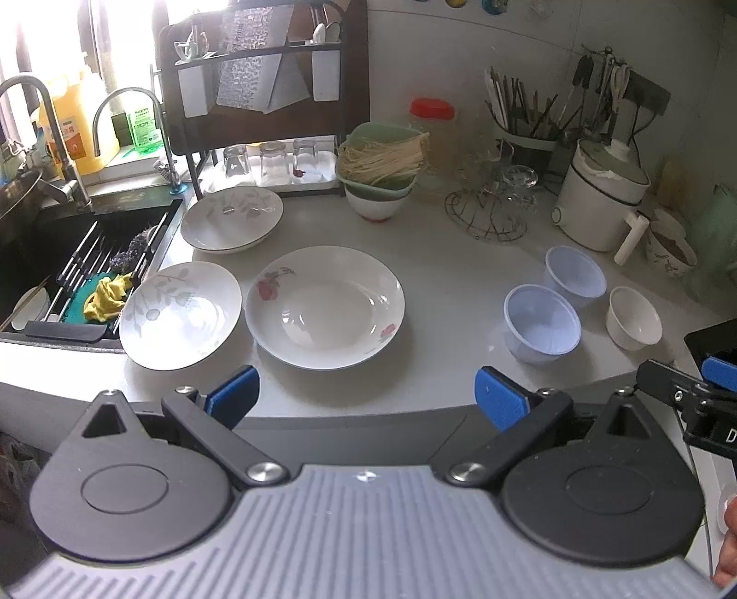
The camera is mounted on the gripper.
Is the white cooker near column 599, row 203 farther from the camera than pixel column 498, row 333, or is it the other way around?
the white cooker near column 599, row 203
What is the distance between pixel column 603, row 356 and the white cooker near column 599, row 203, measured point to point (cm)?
28.8 centimeters
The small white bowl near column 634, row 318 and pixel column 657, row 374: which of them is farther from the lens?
the small white bowl near column 634, row 318
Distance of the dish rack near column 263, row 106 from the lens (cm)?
50.8 centimeters
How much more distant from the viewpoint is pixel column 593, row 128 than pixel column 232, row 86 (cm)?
14.1 centimeters
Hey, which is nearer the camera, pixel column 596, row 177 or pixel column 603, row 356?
pixel column 603, row 356
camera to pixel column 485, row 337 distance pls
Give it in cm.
44.8 centimeters
